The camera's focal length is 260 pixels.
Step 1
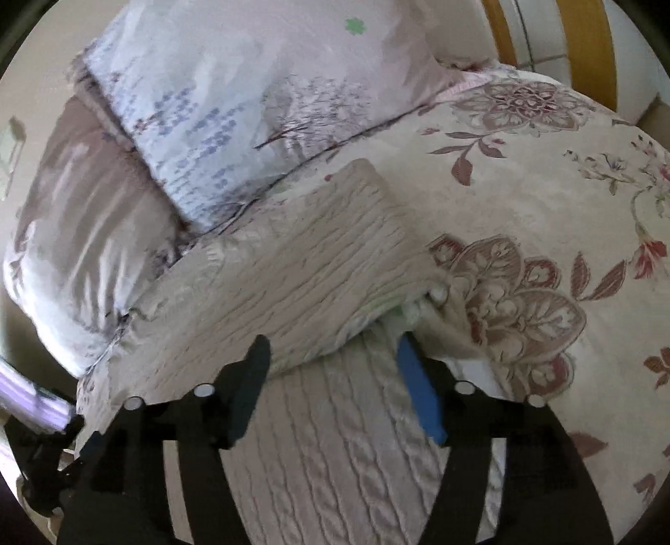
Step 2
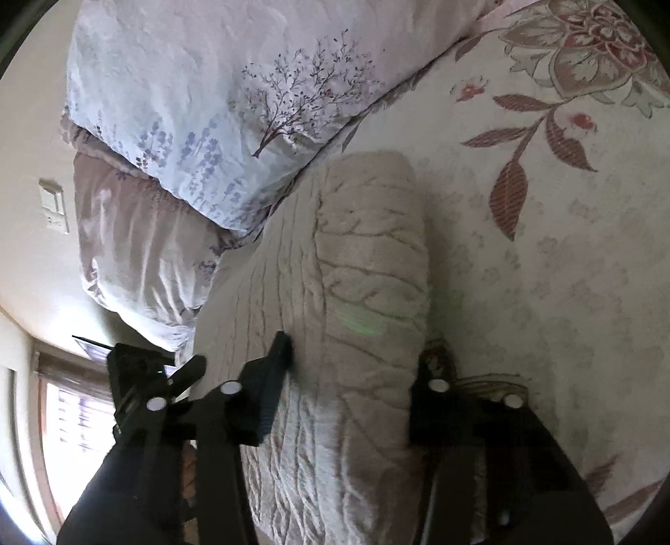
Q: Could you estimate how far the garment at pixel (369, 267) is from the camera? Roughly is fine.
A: The distance between the camera and the garment at pixel (369, 267) comes out to 4 inches.
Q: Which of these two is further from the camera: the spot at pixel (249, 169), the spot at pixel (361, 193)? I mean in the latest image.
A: Of the spot at pixel (249, 169) and the spot at pixel (361, 193), the one sitting further away is the spot at pixel (249, 169).
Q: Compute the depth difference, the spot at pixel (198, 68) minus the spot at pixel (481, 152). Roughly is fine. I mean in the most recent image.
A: The difference in camera distance, the spot at pixel (198, 68) minus the spot at pixel (481, 152), is 1 inch.
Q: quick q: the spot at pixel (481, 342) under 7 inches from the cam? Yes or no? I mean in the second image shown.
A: yes
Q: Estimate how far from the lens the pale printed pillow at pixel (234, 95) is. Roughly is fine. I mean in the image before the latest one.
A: The distance from the camera to the pale printed pillow at pixel (234, 95) is 8 inches.
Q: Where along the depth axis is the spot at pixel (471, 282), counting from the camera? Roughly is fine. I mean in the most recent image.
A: Seen from the camera, the spot at pixel (471, 282) lies at a depth of 4 inches.
